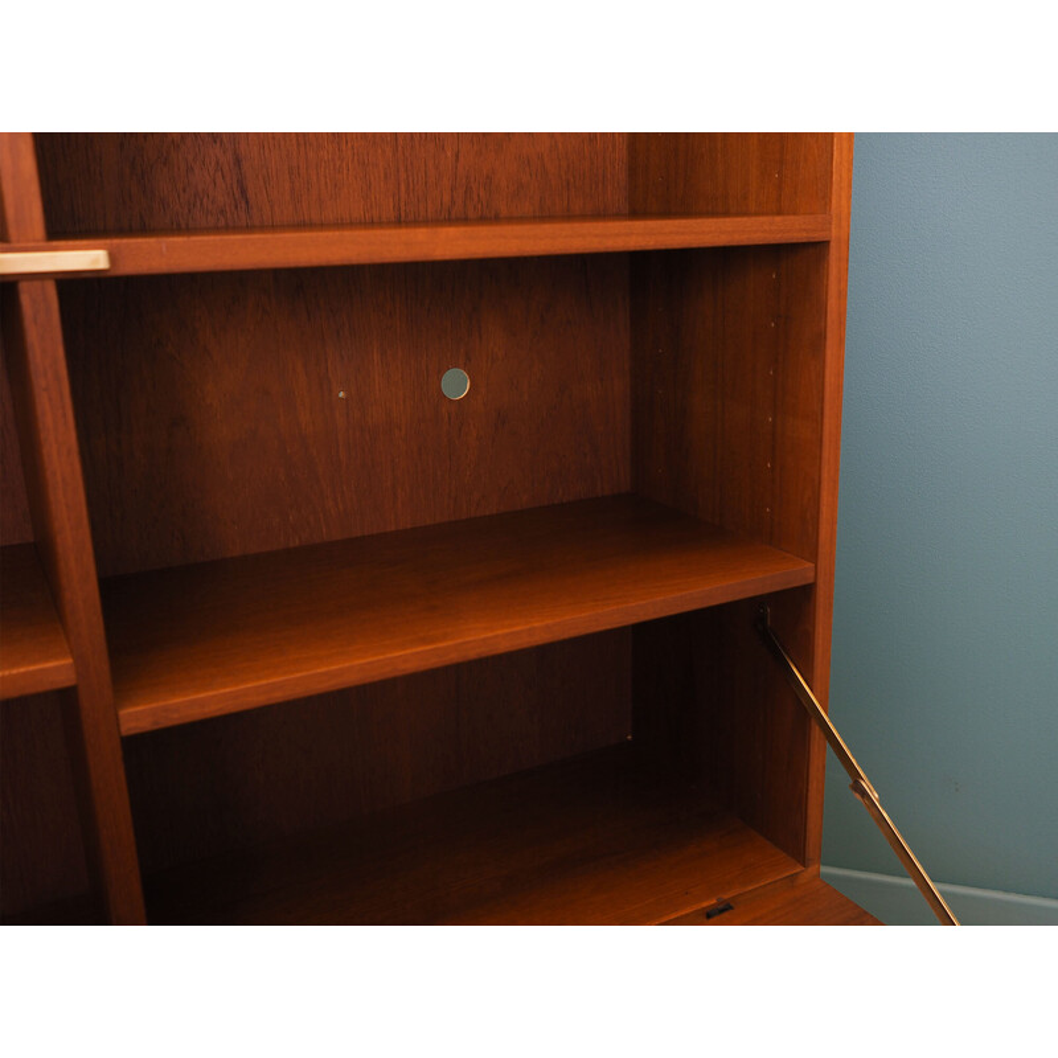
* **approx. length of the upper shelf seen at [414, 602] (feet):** 2
